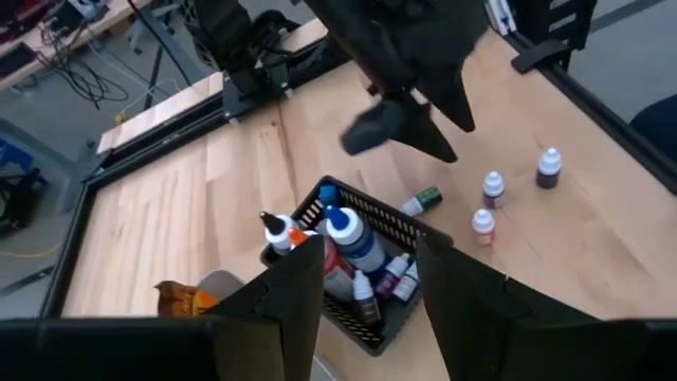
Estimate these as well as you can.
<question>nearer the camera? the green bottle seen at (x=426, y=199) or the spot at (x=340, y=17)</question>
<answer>That would be the spot at (x=340, y=17).</answer>
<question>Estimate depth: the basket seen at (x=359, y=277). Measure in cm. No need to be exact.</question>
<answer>31cm from the camera.</answer>
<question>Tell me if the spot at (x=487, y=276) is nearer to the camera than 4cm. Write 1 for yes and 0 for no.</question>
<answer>0</answer>
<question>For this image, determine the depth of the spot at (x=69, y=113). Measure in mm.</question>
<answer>The camera is 3218mm from the spot at (x=69, y=113).</answer>
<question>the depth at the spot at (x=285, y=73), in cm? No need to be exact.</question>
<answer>Approximately 56cm.</answer>
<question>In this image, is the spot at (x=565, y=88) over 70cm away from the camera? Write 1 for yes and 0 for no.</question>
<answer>0</answer>
